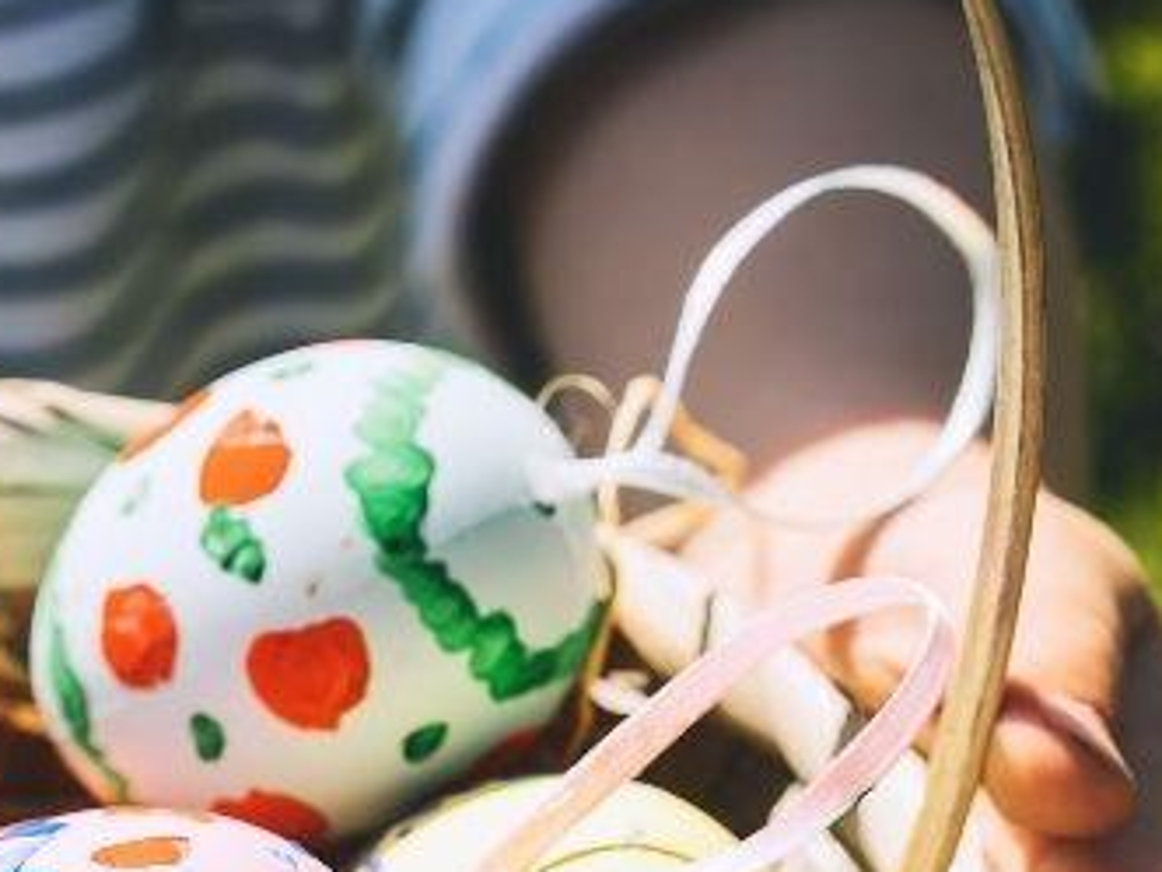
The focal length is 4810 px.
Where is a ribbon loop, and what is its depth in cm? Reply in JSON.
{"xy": [670, 723], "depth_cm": 43.2}
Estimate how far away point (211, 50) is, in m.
0.53
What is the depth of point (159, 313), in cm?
55.1
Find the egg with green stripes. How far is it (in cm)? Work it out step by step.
Pixel: (320, 597)
Opposite edges: (47, 716), (565, 457)
Size in pixels = √((565 − 47)² + (716 − 457)²) = 579 px
Physical size ≈ 5.5 cm
Distance from the camera = focal length × physical size / size in pixels = 4810 × 5.5 / 579 = 45.7 cm
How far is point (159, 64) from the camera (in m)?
0.53
